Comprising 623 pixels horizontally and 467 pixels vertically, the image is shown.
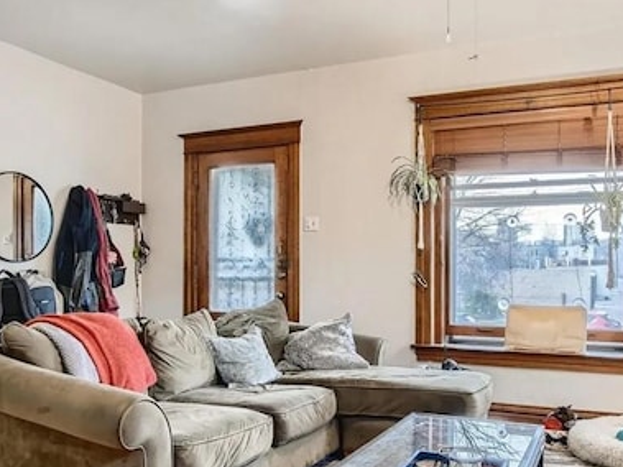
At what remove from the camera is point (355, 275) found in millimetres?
4564

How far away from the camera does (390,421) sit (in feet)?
9.81

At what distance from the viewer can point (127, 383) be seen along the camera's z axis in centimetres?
256

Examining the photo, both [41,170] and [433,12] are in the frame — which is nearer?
[433,12]

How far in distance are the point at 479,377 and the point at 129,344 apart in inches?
71.5

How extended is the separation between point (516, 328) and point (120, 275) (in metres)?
3.36

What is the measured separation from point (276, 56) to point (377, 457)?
3.43 meters

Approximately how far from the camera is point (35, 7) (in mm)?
3899

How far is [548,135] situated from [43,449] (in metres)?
3.46

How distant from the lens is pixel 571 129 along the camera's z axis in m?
3.86

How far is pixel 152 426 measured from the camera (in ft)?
6.41

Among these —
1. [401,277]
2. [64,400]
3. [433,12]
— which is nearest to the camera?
[64,400]

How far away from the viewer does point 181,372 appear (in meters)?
3.00

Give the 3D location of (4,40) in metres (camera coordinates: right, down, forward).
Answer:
(-2.14, -1.35, 4.47)

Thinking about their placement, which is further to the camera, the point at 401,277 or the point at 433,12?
the point at 401,277

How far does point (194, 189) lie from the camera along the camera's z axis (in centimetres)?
541

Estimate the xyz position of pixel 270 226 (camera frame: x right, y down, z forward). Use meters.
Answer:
(-0.33, -0.06, 5.05)

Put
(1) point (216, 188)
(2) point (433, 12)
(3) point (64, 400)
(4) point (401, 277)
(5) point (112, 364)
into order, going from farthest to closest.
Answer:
(1) point (216, 188), (4) point (401, 277), (2) point (433, 12), (5) point (112, 364), (3) point (64, 400)

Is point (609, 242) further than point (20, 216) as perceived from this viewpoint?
No

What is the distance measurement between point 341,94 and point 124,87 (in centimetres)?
208

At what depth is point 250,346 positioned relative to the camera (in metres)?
3.27

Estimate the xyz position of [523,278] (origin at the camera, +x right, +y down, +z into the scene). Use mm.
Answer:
(1522, 324, 4019)

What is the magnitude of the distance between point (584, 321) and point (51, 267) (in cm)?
402
